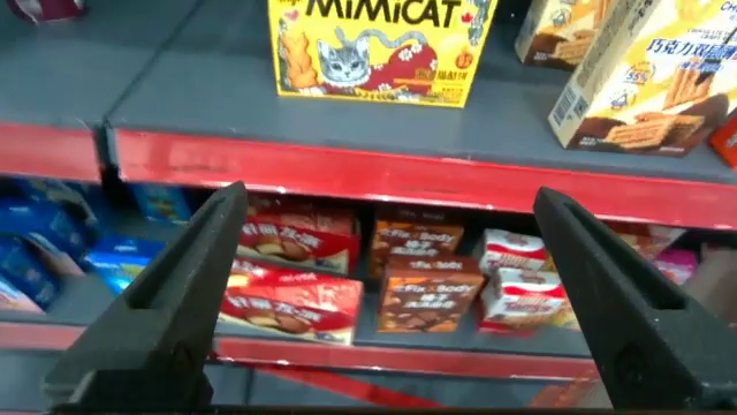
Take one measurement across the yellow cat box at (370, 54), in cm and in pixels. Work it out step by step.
True size: about 18.5 cm
Edges: (272, 54), (480, 54)
Size in the image = 480 - 272 = 208 px
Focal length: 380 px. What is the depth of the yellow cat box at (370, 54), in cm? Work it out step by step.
Depth = focal length * true size / size in the image = 380 * 18.5 / 208 = 33.8 cm
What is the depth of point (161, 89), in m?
0.336
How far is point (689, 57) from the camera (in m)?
0.285
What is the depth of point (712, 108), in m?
0.321
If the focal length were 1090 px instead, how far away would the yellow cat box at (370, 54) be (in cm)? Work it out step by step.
Depth = focal length * true size / size in the image = 1090 * 18.5 / 208 = 96.9 cm
